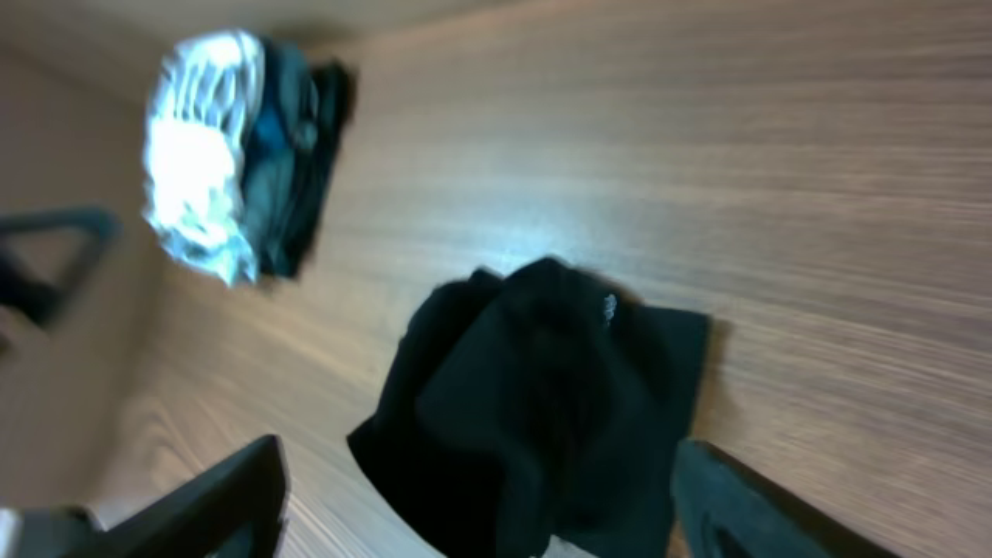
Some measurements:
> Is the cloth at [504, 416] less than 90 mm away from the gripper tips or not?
No.
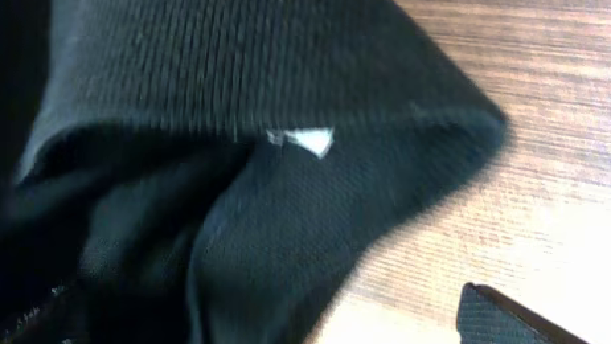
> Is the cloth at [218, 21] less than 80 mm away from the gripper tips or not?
Yes.
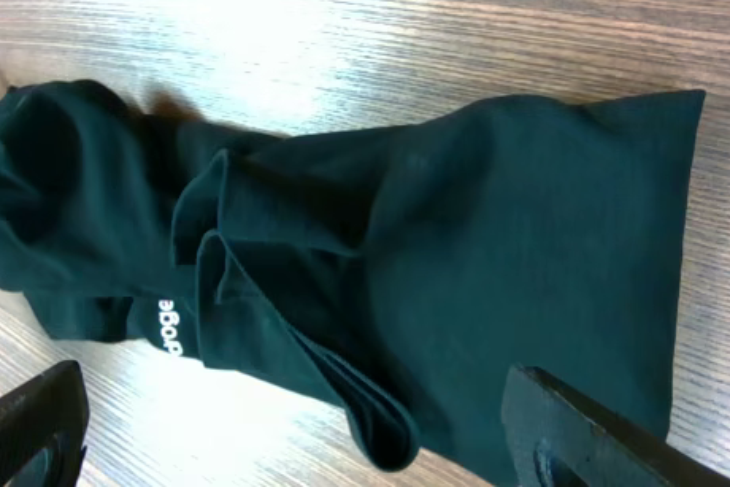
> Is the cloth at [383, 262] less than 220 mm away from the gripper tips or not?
Yes.
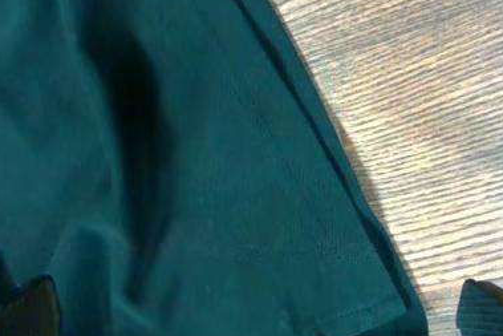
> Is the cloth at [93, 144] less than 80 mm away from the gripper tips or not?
No.
